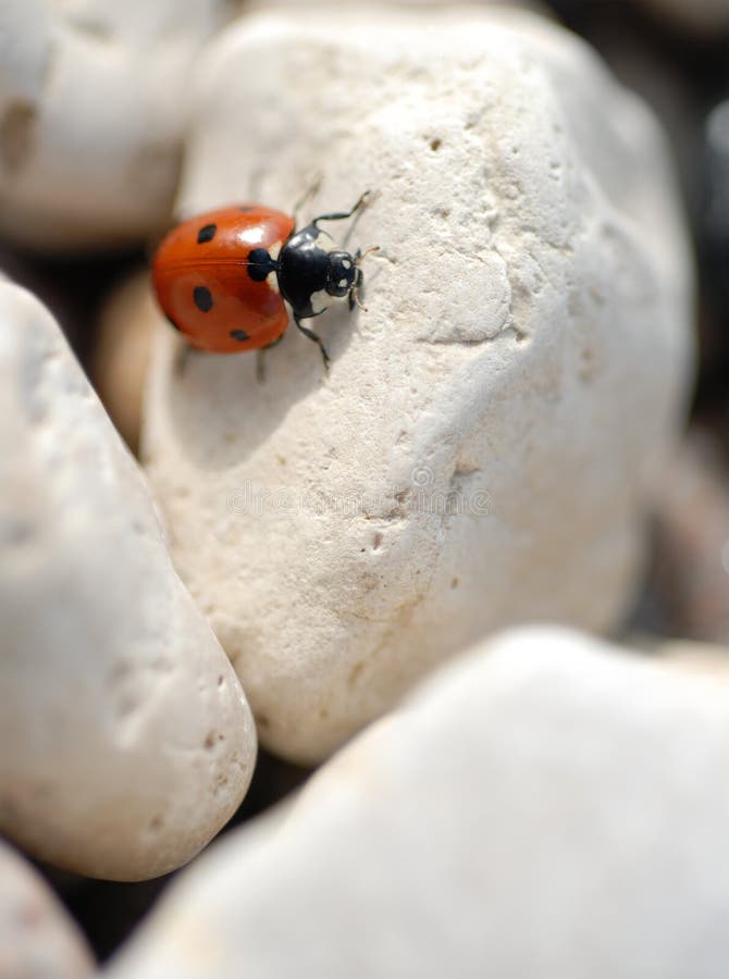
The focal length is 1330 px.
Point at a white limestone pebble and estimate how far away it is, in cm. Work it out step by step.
Position in the image: (436, 367)
Opposite edges: (333, 747), (491, 13)
Span in the image = sqrt((491 - 333)^2 + (747 - 13)^2) = 751 px
Actual span: about 2.5 cm
Depth = focal length * actual span / span in the image = 1330 * 2.5 / 751 = 4.4 cm
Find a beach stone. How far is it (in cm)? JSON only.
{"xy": [124, 354], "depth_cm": 5.4}
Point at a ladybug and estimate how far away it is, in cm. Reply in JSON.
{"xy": [252, 276], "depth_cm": 4.5}
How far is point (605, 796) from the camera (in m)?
0.035
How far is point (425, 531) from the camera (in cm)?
4.2
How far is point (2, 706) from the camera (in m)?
0.036
